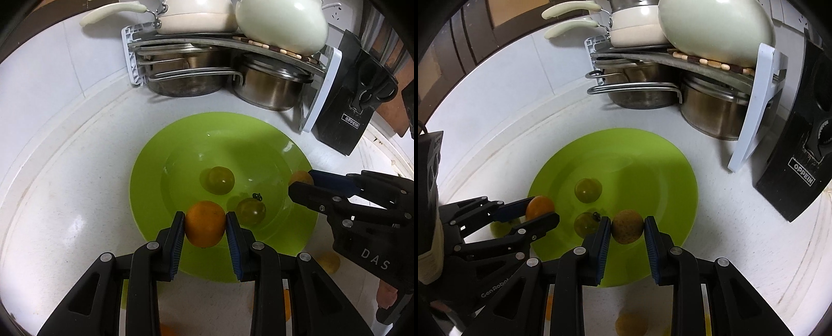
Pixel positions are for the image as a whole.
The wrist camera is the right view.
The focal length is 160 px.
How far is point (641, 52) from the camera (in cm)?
19.0
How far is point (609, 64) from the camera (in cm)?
23.5
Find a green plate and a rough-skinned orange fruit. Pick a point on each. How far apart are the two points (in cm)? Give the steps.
Green plate: at (664, 165), depth ≈ 19.5 cm
Rough-skinned orange fruit: at (627, 226), depth ≈ 11.1 cm
Gap in the image plane ≈ 6.8 cm
Depth gap = 19.5 - 11.1 = 8.4 cm
Total distance = √(gap in the image plane² + depth gap²) = √(6.8² + 8.4²) = 10.8 cm
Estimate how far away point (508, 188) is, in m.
0.239
